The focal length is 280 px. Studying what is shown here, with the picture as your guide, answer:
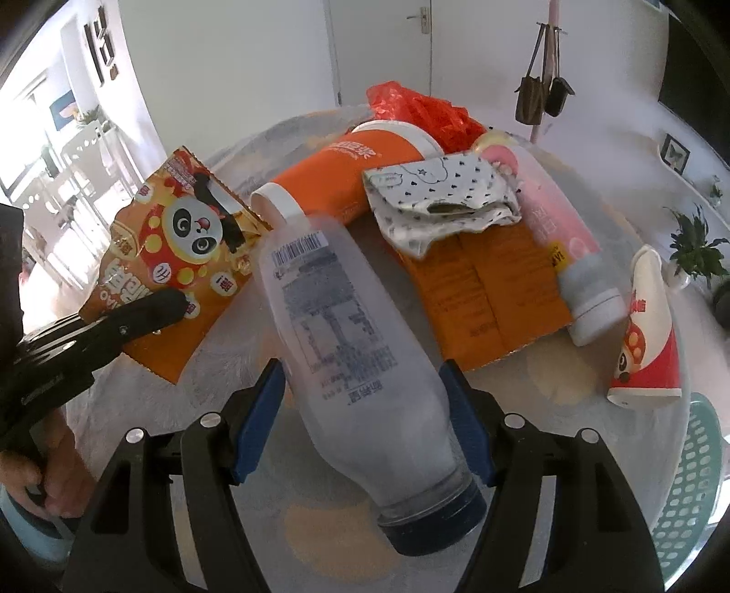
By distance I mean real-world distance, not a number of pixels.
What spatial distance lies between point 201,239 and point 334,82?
7.533 feet

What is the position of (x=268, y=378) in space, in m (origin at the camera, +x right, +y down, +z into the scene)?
(-0.035, 0.030, 0.095)

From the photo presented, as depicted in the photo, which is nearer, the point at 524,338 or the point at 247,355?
the point at 524,338

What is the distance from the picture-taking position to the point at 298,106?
1658 mm

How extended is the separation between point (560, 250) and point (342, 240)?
11.8 cm

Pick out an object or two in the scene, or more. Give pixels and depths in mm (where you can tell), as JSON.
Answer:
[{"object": "red-and-white paper cup", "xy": [648, 329]}, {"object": "orange carton", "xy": [488, 288], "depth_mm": 133}, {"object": "torn dotted pouch", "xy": [438, 201], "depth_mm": 144}, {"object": "pink bottle", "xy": [557, 237], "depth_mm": 130}]

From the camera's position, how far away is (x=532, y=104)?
87.1 centimetres

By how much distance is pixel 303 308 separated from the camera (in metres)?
0.110

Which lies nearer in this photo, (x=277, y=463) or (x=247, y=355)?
(x=277, y=463)

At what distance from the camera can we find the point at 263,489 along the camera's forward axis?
0.340ft

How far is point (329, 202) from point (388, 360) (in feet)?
0.312

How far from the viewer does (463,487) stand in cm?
8.0

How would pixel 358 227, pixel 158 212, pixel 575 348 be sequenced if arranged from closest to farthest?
pixel 158 212
pixel 575 348
pixel 358 227

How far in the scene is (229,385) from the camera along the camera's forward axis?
0.443 feet

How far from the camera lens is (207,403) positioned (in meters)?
0.128

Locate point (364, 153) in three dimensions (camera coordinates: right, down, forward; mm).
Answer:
(-1, -90, 162)

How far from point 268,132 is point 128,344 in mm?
298

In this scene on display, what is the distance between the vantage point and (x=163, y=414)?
12.3cm
